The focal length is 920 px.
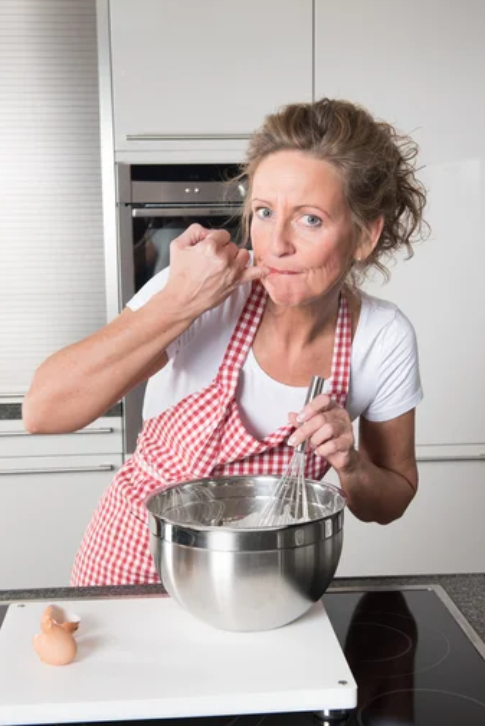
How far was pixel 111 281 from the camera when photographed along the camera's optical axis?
245 centimetres

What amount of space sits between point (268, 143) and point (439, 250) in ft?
4.23

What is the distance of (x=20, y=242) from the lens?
8.18 feet

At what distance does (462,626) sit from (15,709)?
0.52m

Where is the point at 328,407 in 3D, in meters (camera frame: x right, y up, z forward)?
(0.11, -0.06, 1.15)

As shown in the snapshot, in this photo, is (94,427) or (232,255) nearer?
(232,255)

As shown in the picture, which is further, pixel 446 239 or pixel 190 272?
pixel 446 239

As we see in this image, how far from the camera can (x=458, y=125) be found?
2474mm

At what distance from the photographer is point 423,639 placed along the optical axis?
1.03m

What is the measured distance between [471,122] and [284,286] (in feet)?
4.68

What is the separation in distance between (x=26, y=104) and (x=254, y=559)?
74.4 inches

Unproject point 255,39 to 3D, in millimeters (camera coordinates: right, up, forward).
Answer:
(33, 838, 2402)

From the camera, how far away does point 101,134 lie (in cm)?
242

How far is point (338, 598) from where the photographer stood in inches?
44.8

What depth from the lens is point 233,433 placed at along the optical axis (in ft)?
4.37

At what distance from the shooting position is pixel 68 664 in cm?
90

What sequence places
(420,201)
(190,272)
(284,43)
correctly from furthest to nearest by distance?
(284,43), (420,201), (190,272)

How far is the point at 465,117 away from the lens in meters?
2.47

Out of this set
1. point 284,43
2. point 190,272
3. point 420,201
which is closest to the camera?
point 190,272

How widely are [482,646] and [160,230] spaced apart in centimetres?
166

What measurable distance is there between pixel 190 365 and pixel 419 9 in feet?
4.90

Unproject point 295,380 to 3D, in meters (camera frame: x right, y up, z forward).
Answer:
(0.08, -0.03, 1.40)
